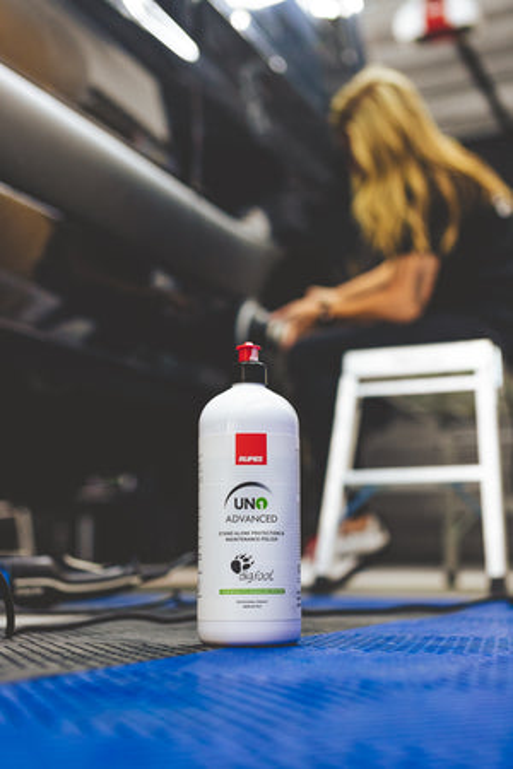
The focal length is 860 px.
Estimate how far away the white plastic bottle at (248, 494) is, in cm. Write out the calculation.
Edges: (248, 341), (248, 645)
Physical size: about 33.3 cm
Size in the image = 645 - 341 = 304 px
Depth = focal length * physical size / size in the image = 860 * 33.3 / 304 = 94.2 cm
